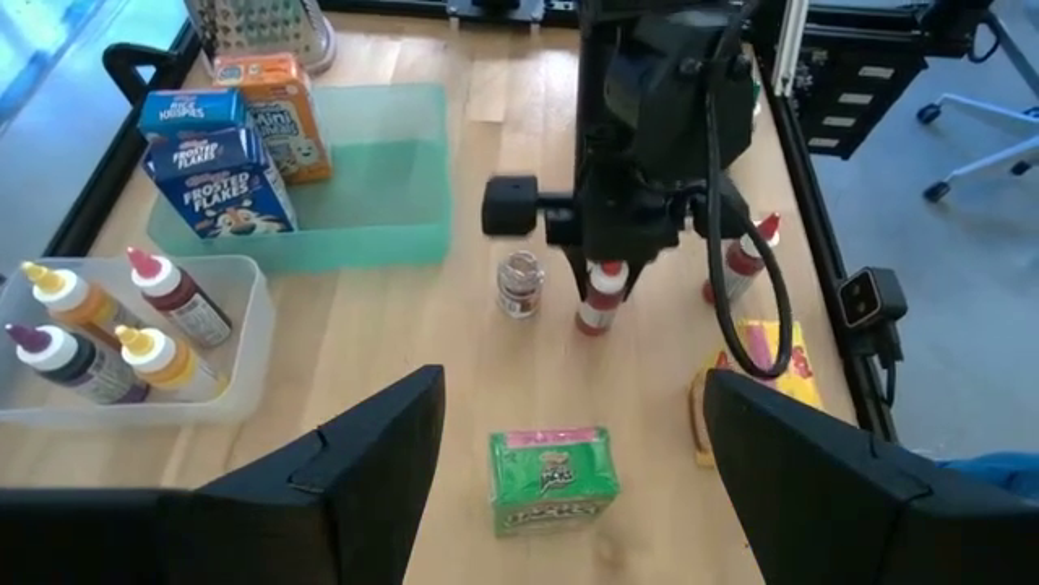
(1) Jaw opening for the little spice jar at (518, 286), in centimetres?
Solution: approx. 3.9 cm
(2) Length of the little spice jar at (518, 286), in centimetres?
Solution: approx. 6.1 cm
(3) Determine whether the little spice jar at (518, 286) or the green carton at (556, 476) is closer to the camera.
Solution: the green carton
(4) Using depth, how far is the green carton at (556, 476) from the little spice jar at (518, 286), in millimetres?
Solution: approx. 187 mm
